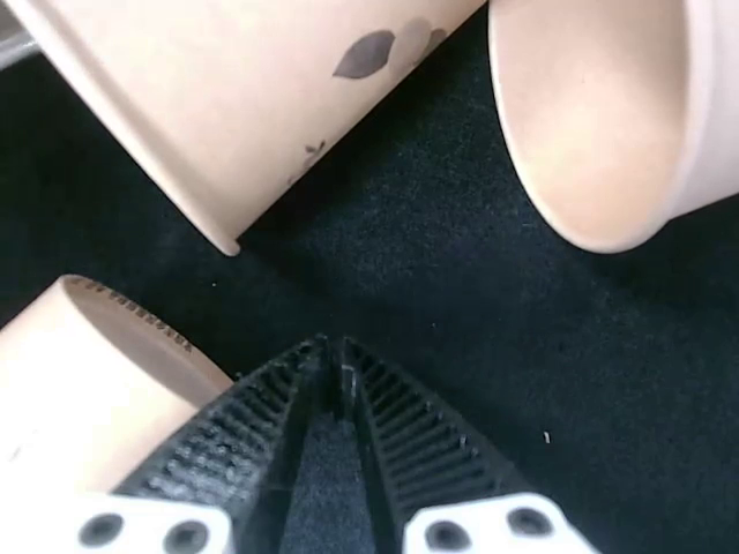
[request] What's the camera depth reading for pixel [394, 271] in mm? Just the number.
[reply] 156
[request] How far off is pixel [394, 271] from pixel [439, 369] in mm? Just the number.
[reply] 31
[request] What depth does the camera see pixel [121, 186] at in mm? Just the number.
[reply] 163
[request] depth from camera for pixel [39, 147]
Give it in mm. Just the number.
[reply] 167
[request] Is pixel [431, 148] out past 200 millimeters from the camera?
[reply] no
